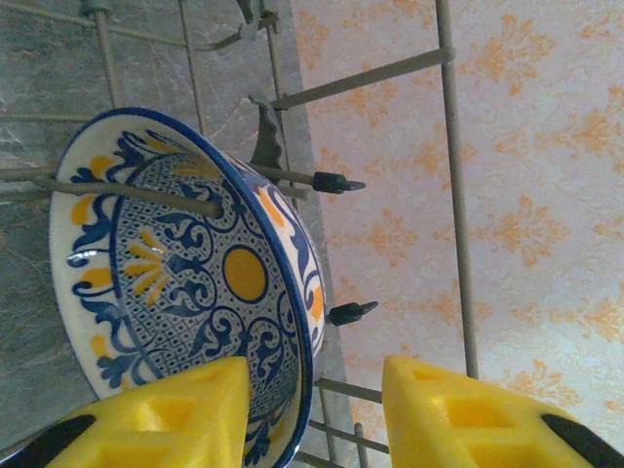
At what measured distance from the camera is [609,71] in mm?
263

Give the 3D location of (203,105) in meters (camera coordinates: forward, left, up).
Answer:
(0.245, 0.073, 0.081)

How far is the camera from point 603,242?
11.20 inches

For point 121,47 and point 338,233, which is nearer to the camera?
point 121,47

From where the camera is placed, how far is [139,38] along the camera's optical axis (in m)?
0.21

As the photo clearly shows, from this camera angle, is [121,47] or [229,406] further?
[121,47]

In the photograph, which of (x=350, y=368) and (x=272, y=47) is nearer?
(x=272, y=47)

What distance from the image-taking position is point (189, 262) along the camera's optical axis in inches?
6.58

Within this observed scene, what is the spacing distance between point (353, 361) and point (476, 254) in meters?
0.19

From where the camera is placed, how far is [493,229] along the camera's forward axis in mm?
327

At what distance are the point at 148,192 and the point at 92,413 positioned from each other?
0.254 feet

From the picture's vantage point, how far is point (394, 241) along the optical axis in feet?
1.26

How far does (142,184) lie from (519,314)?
0.32m

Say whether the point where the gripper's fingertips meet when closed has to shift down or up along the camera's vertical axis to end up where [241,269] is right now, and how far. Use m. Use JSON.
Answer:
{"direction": "up", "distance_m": 0.019}

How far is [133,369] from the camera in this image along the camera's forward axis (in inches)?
6.10

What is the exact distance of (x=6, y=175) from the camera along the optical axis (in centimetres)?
16.2

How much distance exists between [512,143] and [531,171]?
0.088ft

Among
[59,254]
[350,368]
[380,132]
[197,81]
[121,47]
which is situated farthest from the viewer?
[350,368]

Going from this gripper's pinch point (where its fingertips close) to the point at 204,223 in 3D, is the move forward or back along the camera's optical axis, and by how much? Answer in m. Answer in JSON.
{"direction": "forward", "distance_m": 0.066}

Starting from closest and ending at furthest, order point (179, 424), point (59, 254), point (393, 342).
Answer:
1. point (179, 424)
2. point (59, 254)
3. point (393, 342)

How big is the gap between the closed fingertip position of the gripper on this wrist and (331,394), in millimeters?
280

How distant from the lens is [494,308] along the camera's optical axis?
340 mm

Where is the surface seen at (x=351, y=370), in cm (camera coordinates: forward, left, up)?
(44.4, -4.1, -16.4)

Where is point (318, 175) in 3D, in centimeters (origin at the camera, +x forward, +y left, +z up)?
(16.7, -0.1, 2.4)

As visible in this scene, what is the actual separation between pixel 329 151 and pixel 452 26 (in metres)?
0.16

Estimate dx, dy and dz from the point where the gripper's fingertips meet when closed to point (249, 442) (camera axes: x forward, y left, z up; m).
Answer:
(0.026, 0.021, -0.031)
